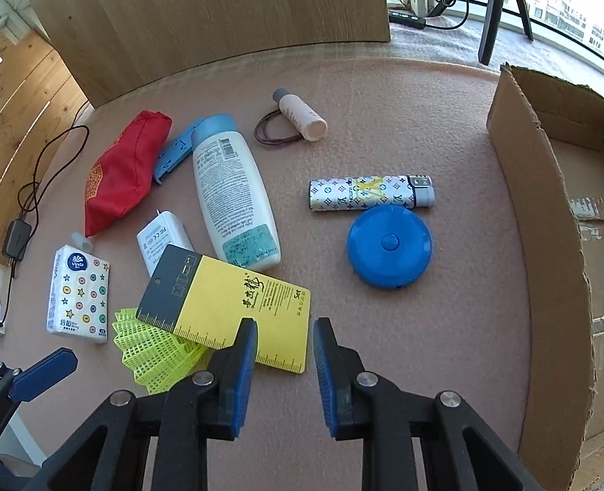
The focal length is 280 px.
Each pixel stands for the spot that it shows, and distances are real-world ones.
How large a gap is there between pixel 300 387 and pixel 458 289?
107 millimetres

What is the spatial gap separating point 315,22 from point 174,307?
1.069 feet

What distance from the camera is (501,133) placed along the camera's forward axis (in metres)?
0.147

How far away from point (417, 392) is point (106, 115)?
56.0cm

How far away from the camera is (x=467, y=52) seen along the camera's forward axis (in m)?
0.217

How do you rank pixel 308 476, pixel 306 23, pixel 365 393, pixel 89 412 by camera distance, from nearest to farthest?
pixel 365 393
pixel 308 476
pixel 89 412
pixel 306 23

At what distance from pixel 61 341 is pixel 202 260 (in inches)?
8.97

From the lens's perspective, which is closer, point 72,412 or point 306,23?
point 72,412

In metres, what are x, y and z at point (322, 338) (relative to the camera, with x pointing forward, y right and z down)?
(0.101, 0.008, 0.035)

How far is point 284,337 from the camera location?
145 mm

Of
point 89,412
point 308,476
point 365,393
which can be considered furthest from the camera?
point 89,412

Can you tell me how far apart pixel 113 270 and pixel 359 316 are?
213mm

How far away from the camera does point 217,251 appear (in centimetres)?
16.9

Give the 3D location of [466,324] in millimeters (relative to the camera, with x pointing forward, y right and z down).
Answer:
(133, 95, 44)

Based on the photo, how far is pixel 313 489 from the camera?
114 millimetres

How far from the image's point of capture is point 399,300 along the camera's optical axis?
0.486 feet

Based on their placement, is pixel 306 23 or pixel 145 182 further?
pixel 306 23

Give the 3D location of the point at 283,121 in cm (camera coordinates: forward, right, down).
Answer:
(22.2, -1.5, -10.8)

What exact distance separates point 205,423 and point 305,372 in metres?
0.092

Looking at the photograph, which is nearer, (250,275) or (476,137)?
(250,275)

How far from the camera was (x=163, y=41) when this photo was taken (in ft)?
0.913

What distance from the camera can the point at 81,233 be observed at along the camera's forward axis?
0.803 feet

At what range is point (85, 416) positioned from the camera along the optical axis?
0.160 m
